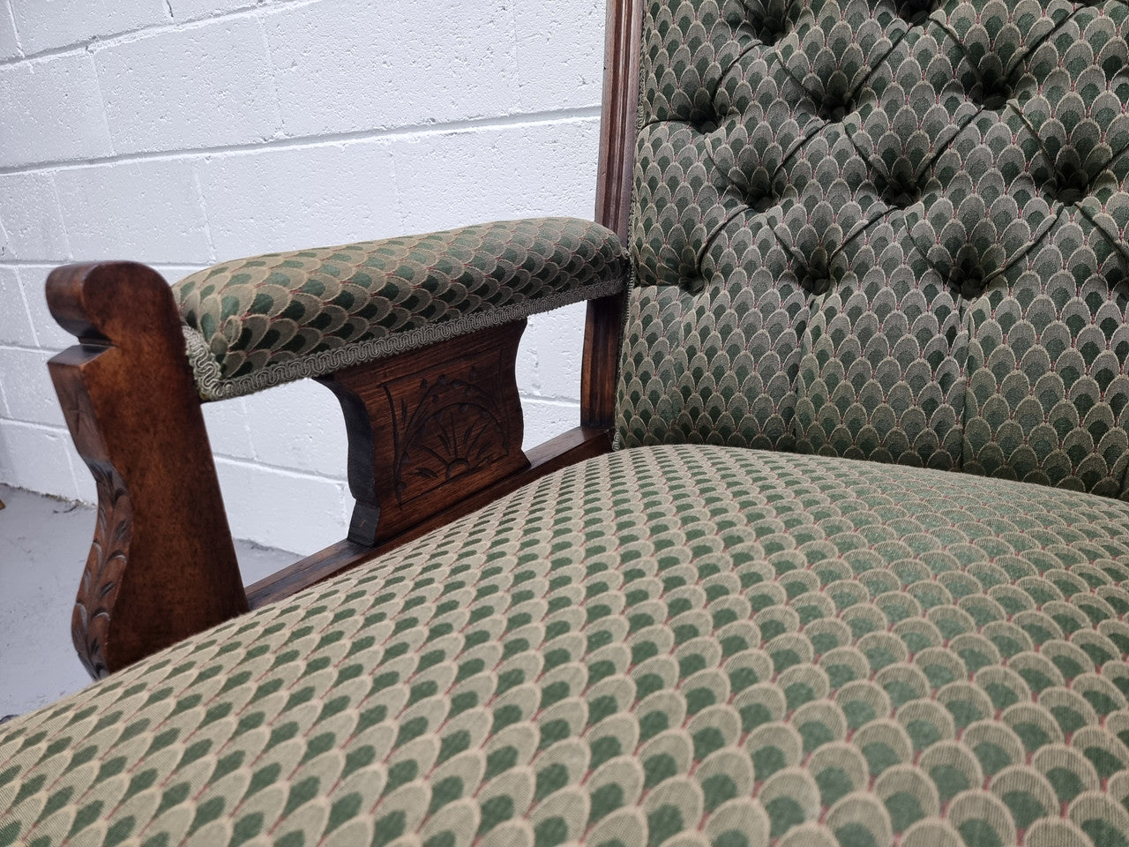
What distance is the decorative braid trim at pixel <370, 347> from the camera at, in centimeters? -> 72 cm
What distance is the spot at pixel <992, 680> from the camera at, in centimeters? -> 52 cm
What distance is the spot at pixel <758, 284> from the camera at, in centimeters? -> 93 cm
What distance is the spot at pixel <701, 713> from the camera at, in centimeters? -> 50 cm
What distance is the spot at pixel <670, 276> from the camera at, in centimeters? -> 98 cm
